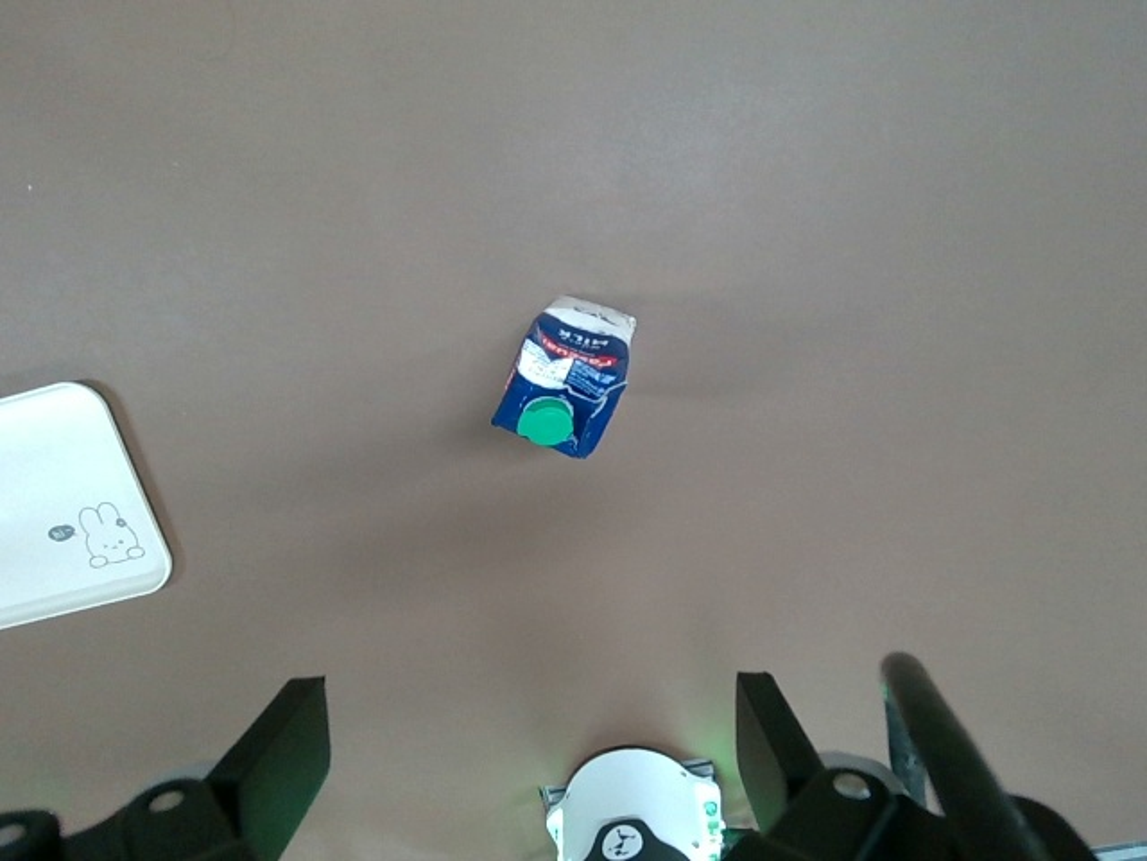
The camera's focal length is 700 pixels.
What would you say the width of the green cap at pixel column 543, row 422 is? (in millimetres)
35 millimetres.
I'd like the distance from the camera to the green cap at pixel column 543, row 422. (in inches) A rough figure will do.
18 inches.
